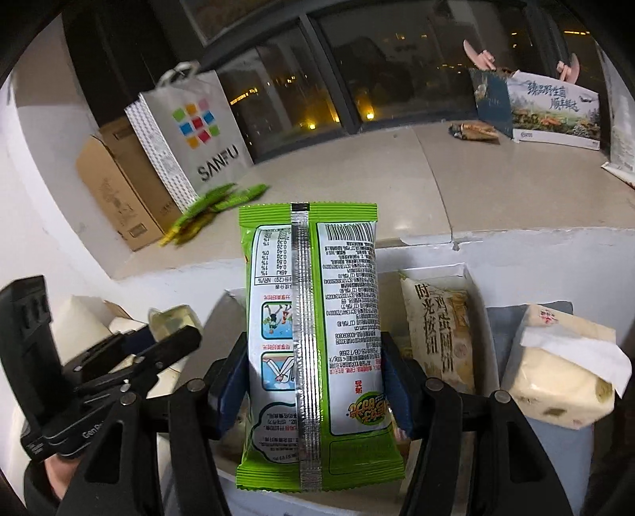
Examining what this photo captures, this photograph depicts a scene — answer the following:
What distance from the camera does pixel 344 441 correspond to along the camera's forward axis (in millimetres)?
85

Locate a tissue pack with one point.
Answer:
(564, 381)

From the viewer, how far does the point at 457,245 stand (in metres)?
0.218

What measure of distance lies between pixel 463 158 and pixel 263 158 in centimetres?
66.9

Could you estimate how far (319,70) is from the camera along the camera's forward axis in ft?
1.715

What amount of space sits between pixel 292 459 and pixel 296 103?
0.831 m

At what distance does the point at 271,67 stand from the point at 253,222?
0.751m

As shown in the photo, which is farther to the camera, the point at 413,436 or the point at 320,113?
the point at 320,113

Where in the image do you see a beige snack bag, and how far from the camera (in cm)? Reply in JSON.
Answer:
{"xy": [441, 334], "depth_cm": 15.9}

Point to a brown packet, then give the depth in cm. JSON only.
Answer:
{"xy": [474, 131], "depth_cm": 34.1}

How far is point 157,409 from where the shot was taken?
0.064m

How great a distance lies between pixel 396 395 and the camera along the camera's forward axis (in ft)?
0.265

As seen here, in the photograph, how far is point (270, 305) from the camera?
0.351 ft

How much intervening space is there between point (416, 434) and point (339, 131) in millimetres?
780

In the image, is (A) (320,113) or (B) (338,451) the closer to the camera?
(B) (338,451)

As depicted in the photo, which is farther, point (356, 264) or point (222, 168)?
point (222, 168)

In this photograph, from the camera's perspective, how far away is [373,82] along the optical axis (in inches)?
20.56

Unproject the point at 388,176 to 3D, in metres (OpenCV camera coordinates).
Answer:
(0.120, -0.157, 0.354)

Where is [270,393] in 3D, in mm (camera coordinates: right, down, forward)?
(-18, 49, 93)

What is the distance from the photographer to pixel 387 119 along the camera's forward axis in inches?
23.45
